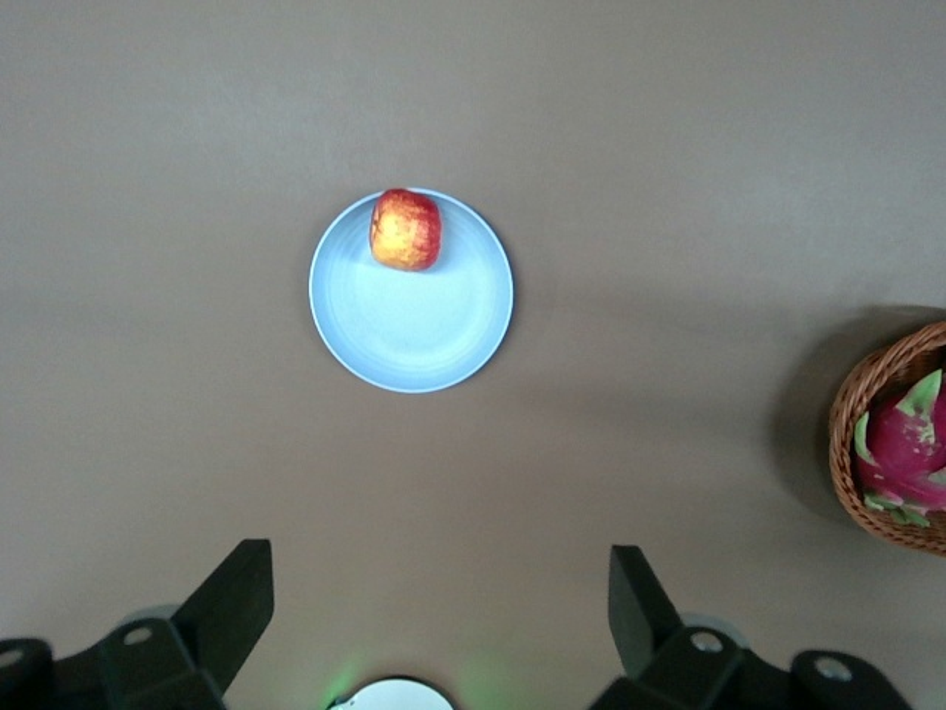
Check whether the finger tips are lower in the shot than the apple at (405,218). Yes
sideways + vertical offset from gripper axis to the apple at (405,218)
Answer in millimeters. 54 mm to the left; 159 mm up
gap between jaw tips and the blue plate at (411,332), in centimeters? About 44.5 cm
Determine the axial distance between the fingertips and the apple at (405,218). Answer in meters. About 0.361 m
